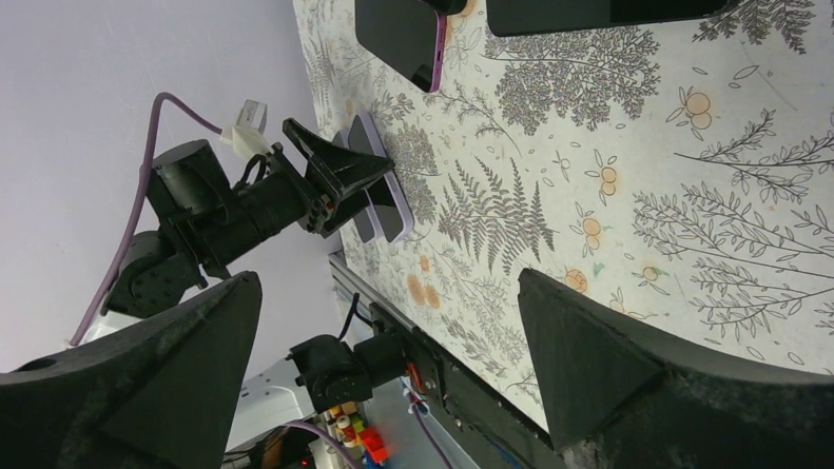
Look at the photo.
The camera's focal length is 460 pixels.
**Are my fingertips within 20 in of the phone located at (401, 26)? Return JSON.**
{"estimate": true}

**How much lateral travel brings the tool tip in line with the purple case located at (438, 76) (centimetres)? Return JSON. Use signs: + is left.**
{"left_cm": -4}

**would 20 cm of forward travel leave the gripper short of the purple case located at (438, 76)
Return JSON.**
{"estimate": true}

